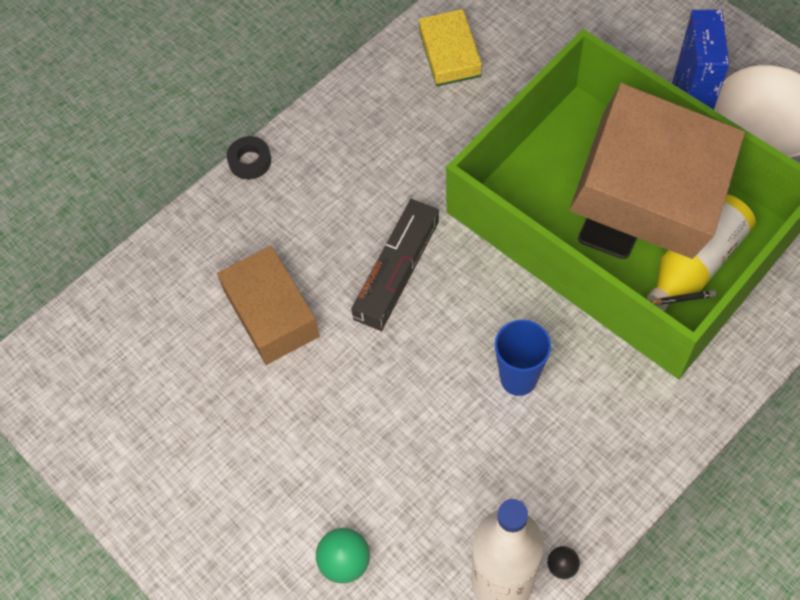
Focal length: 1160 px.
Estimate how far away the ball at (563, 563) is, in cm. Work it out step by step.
Actual size ≈ 3.9 cm
Edge pixels: (563, 546), (563, 579)
Apparent size = 579 - 546 = 33 px
Distance = focal length × actual size / apparent size = 1160 × 3.9 / 33 = 137.1 cm
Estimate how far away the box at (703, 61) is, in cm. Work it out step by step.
Actual size ≈ 11.9 cm
Edge pixels: (694, 97), (717, 9)
Apparent size = √((717 - 694)² + (97 - 9)²) = 91 px
Distance = focal length × actual size / apparent size = 1160 × 11.9 / 91 = 151.7 cm
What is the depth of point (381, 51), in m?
1.791
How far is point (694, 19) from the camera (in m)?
1.561
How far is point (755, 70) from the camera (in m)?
1.698
